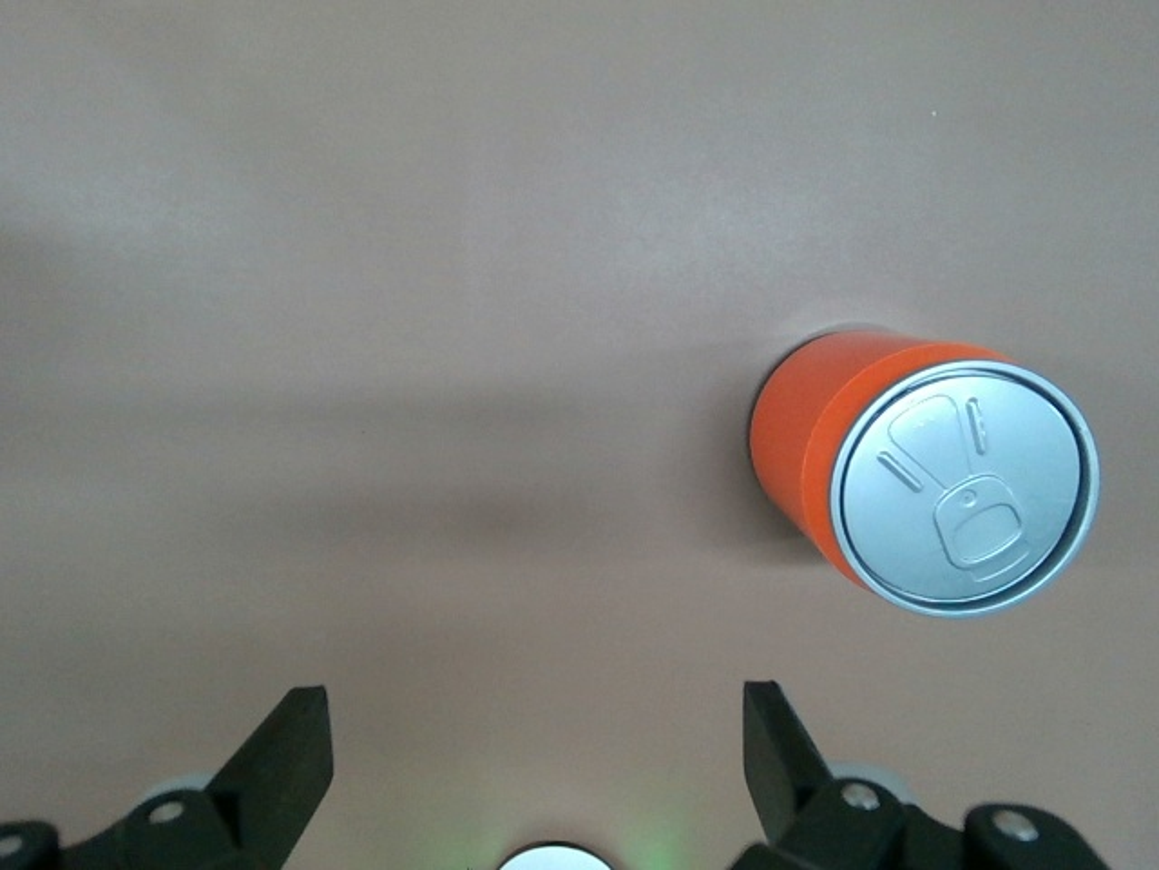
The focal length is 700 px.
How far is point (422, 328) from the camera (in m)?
0.617
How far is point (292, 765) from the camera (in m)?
0.134
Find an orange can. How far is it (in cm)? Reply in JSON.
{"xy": [935, 466], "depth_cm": 43.0}
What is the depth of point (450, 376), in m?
0.624
